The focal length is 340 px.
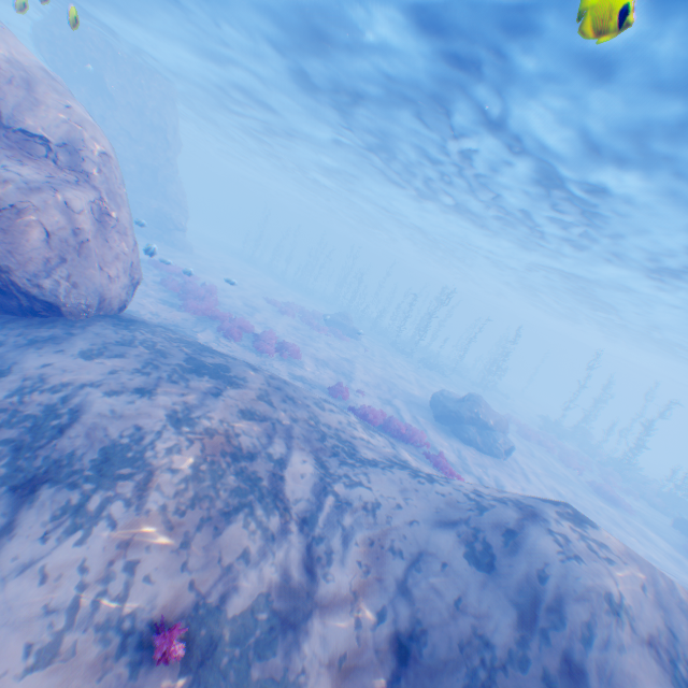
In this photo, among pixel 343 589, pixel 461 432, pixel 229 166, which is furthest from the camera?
pixel 229 166

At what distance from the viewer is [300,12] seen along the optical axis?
41.0 feet

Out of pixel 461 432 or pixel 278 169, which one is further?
pixel 278 169

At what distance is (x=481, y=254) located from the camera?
36125 millimetres

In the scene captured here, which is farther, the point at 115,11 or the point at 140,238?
the point at 140,238

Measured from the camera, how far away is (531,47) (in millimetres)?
9320

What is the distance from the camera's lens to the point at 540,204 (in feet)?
59.9

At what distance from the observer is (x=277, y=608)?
418 centimetres

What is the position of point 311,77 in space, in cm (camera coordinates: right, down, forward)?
(-161, -1303, 1684)

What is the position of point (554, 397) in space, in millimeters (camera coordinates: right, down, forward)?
(48226, 12211, 78938)

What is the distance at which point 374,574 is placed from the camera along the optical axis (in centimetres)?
482

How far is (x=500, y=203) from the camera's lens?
814 inches

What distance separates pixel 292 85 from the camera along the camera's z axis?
1864cm

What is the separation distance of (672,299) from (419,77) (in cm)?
2192

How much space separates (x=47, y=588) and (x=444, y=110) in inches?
691

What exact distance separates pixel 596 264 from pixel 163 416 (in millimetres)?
27042

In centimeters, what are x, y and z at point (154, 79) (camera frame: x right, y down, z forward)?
(-1600, -2234, 2900)

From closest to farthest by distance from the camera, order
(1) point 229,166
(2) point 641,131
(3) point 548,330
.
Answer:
(2) point 641,131 → (1) point 229,166 → (3) point 548,330

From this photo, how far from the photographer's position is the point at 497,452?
17.7 m

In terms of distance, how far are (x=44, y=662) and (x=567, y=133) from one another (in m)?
17.1

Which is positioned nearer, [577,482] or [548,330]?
[577,482]

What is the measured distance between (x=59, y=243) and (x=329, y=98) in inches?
631

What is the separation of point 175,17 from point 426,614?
25.9 metres
